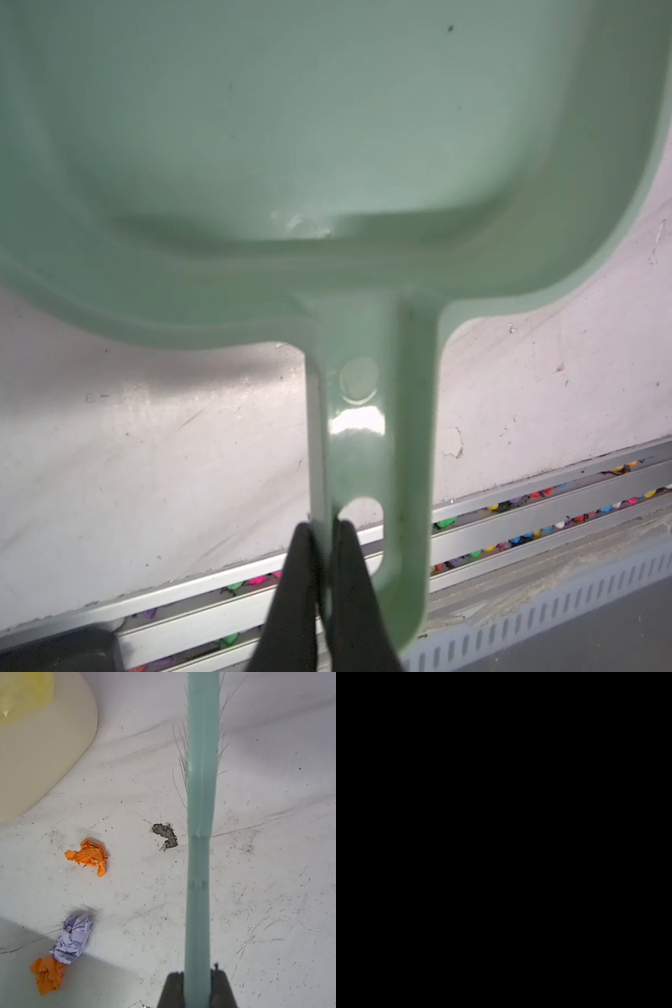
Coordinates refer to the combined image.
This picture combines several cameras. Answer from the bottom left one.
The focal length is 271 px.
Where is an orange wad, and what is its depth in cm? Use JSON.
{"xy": [46, 976], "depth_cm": 27.6}
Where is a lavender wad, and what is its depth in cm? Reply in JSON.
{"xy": [72, 938], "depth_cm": 28.2}
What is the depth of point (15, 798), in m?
0.266
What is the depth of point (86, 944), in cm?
28.5
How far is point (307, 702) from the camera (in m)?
0.287
